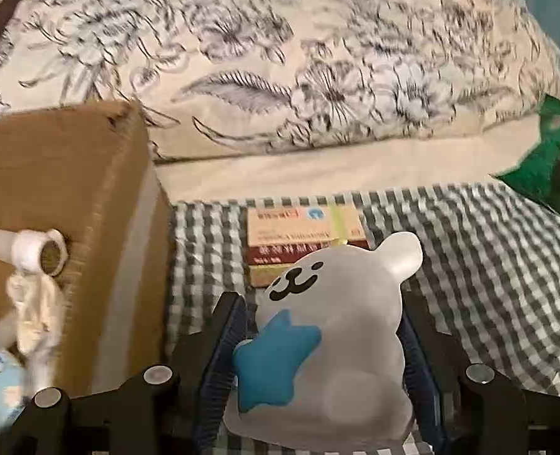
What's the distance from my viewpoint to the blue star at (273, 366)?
Around 9.2 cm

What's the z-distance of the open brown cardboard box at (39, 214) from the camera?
Around 32.6 cm

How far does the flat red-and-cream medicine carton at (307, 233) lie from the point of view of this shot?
Around 34.0 cm

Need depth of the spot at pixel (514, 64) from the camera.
Around 49.0 cm

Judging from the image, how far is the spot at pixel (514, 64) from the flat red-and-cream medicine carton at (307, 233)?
Around 45.9 cm

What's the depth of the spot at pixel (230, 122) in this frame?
Around 42.4 cm

